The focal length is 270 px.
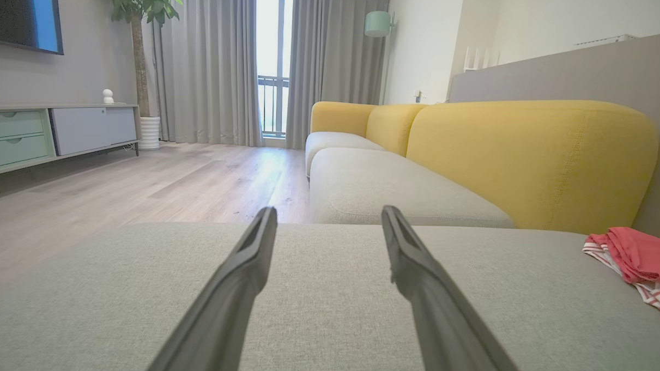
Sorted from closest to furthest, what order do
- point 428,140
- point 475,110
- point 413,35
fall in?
1. point 475,110
2. point 428,140
3. point 413,35

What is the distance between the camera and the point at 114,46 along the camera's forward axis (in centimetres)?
259.9

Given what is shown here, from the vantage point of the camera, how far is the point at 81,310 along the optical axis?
25.3 cm

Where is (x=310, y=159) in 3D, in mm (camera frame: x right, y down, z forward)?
(-133, -182, 1862)

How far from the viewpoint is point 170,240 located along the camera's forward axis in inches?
15.96

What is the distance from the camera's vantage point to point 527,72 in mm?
1183

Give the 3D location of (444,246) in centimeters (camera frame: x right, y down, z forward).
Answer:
(18.7, 9.9, 43.0)

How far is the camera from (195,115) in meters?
3.56

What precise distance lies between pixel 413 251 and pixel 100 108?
2766mm

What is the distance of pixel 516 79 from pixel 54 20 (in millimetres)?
3078

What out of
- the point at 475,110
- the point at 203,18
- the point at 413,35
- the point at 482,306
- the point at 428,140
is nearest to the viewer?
the point at 482,306

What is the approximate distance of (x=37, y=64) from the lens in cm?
180.7

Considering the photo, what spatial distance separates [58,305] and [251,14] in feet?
12.69

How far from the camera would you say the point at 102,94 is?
8.139 ft

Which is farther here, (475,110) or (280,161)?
(280,161)

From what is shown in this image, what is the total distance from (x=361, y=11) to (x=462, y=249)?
12.350 feet

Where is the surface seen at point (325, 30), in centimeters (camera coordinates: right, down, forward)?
(-6.2, -197.1, 340.7)

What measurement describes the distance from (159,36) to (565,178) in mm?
4204

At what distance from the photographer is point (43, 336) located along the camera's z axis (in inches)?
8.65

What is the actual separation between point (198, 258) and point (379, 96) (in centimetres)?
366.2

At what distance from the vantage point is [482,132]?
98.3 cm

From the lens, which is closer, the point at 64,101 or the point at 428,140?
the point at 428,140
